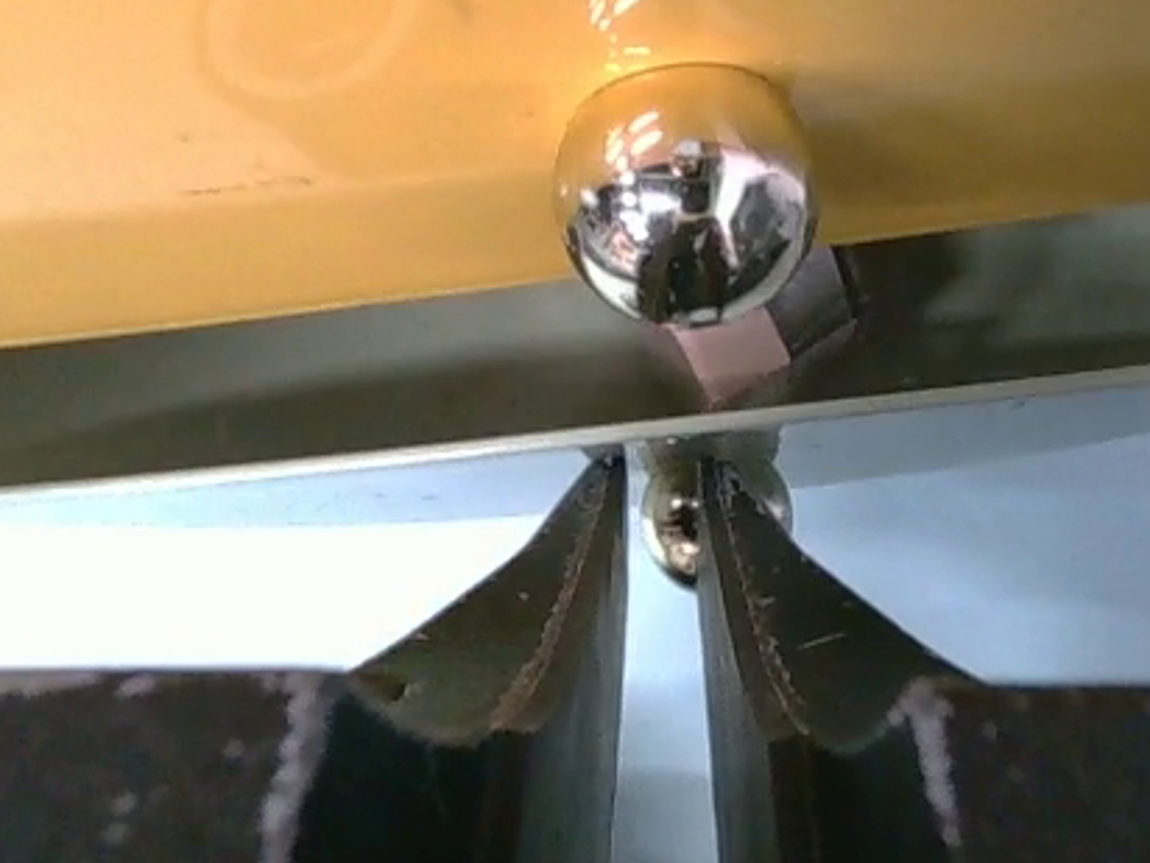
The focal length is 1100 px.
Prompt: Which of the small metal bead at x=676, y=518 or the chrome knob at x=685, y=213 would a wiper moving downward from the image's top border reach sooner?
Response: The chrome knob.

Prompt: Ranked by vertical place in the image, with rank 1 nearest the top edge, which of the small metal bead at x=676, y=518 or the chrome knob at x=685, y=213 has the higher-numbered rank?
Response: The small metal bead.

